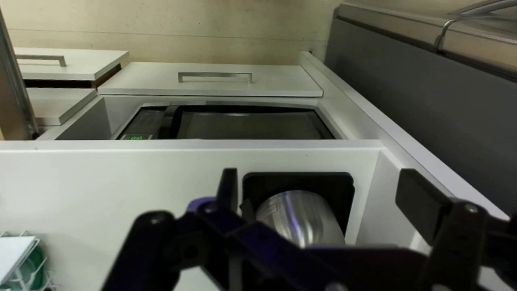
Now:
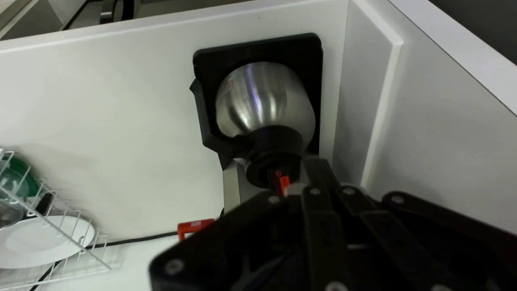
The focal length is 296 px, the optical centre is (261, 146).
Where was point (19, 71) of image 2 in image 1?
[85, 168]
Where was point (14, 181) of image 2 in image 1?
[32, 273]
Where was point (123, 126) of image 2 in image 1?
hidden
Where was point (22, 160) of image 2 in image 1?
[42, 250]
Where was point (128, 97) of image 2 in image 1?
[172, 203]
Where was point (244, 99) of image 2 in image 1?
[285, 224]
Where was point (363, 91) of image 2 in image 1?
[391, 231]
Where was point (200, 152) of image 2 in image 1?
hidden
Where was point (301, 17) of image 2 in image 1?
[339, 160]
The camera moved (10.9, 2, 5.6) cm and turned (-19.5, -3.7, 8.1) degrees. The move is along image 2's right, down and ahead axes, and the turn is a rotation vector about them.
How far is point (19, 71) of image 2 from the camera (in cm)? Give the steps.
In image 1: (85, 168)
Lens distortion: small
With the camera's turn undone = (85, 168) rotated by (19.5, 3.7, -8.1) degrees = (105, 90)
Parallax in x = 105 - 19 = 86 px
Pixels from centre = 105 - 261 = -156 px
Depth = (focal length × move right - pixels from centre × move ahead) / parallax = (296 × 10.9 - (-156) × 5.6) / 86 = (3226.4 - (-873.6)) / 86 = 4100 / 86 = 47.7 cm
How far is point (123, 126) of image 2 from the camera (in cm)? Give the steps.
In image 1: hidden, so can't triangulate
Depth by eye ≈ 58.1 cm
